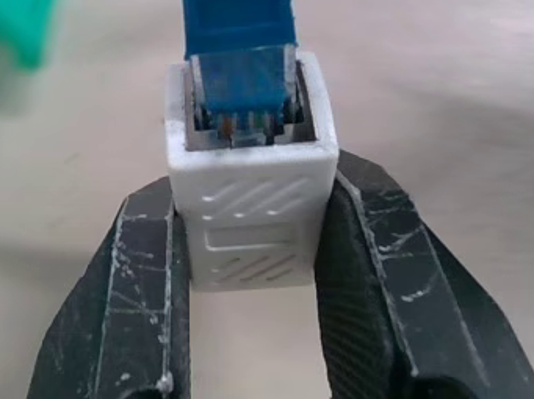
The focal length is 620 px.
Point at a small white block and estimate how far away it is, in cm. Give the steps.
Pixel: (249, 202)
Edges: (171, 182), (335, 164)
Span in the image = √((335 - 171)² + (182 - 164)²) = 165 px
Actual span ≈ 2.1 cm
Depth = focal length × actual span / span in the image = 620 × 2.1 / 165 = 7.9 cm
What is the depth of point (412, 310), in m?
0.06
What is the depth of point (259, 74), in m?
0.08
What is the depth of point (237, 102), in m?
0.08
